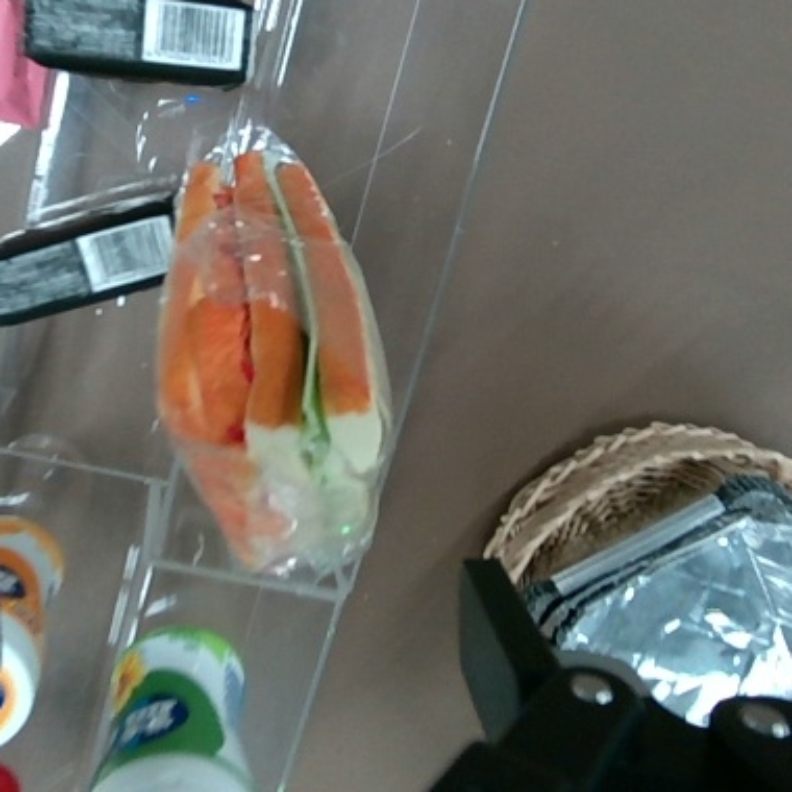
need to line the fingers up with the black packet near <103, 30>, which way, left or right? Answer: Left.
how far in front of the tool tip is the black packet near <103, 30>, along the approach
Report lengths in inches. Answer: Approximately 4.7 inches.
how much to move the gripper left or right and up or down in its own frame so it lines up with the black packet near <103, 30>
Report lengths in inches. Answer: Left by 2.0 inches and up by 4.9 inches.
